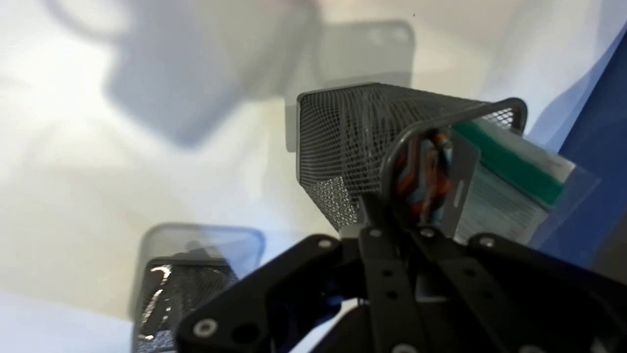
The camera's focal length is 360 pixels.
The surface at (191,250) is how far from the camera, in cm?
29.9cm
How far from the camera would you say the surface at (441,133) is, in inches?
6.6in
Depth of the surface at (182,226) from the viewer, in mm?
287mm
